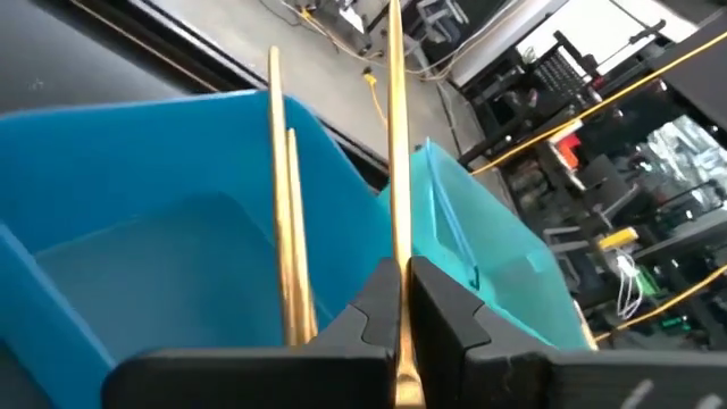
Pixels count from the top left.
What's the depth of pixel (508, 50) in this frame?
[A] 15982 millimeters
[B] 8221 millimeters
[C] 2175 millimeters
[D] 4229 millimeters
[D] 4229 millimeters
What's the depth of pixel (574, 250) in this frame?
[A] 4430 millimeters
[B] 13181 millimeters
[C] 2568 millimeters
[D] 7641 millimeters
[C] 2568 millimeters
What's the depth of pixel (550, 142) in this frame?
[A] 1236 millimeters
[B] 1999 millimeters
[B] 1999 millimeters
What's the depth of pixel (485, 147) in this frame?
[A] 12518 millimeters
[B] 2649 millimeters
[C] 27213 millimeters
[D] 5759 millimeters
[B] 2649 millimeters
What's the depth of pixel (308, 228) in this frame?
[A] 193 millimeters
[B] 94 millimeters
[A] 193 millimeters
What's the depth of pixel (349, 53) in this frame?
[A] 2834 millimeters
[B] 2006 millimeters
[A] 2834 millimeters
